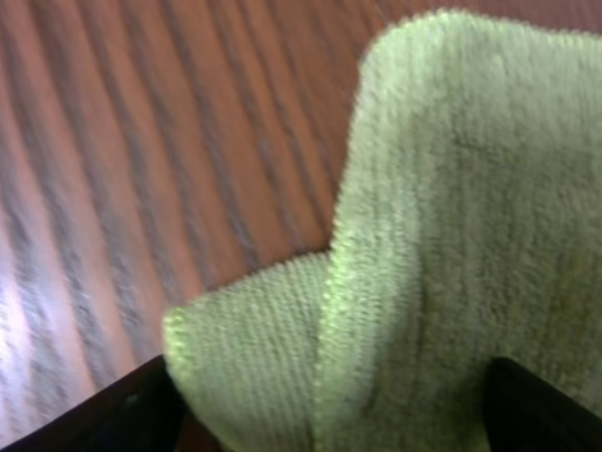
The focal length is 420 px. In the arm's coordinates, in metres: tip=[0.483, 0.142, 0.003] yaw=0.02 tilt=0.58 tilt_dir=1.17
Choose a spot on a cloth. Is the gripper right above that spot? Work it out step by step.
Cloth: at (535, 241)
Going straight down, the gripper lands at: (325, 377)
Offset right in the picture ≈ 0.049 m
Offset up in the picture ≈ 0.032 m
Picture right, in the arm's axes = (cos(yaw), sin(yaw)) = (cos(0.02), sin(0.02)) = (1.000, 0.020)
Picture up, in the arm's axes = (-sin(yaw), cos(yaw)) = (-0.020, 1.000)
Move = offset right × picture right + offset up × picture up = 0.049 × (1.000, 0.020) + 0.032 × (-0.020, 1.000) = (0.048, 0.033) m
Target = tip + move = (0.483, 0.142) + (0.048, 0.033) = (0.531, 0.175) m
Distance to move = √(0.048² + 0.033²) = 0.058 m
Lined up (within 0.02 m)? 0.058 ≥ 0.02, so no
